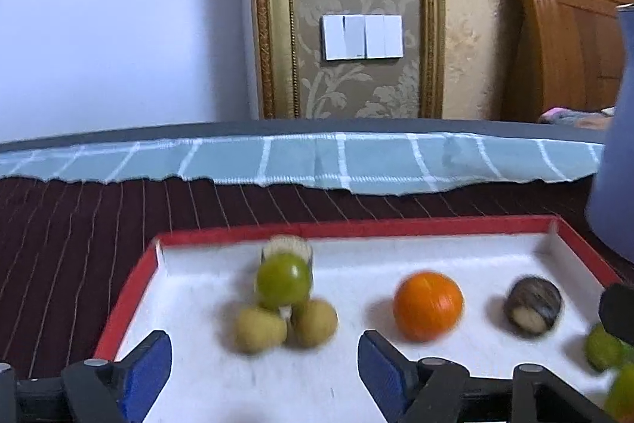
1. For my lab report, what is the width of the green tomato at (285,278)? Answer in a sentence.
To fit around the green tomato at (285,278), the fingers should spread 3.2cm.
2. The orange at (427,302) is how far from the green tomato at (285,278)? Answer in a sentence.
In the real scene, the green tomato at (285,278) and the orange at (427,302) are separated by 8.2cm, point to point.
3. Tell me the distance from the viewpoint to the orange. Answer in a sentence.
Looking through the camera, the orange is about 24.0cm away.
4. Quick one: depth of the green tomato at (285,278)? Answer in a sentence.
The depth of the green tomato at (285,278) is 24.3cm.
